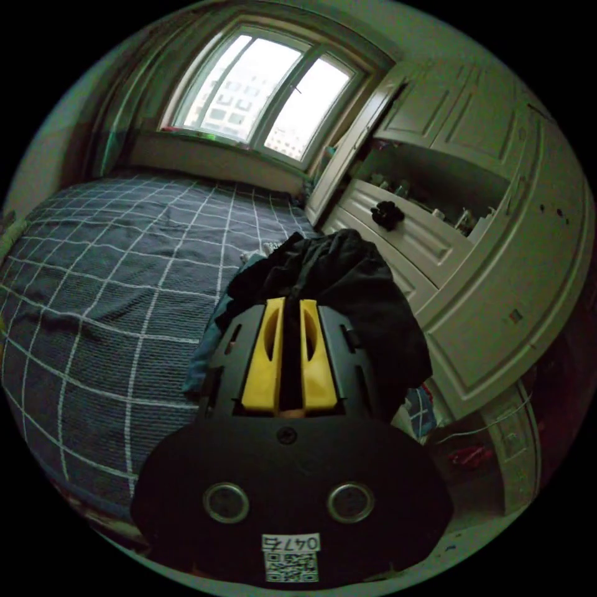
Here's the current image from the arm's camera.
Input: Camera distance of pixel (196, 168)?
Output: The estimated depth of pixel (196, 168) from the camera is 1.143 m.
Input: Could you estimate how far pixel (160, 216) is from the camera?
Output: Pixel (160, 216) sits 0.636 m from the camera.
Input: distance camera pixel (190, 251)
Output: The distance from the camera to pixel (190, 251) comes out to 0.578 m.
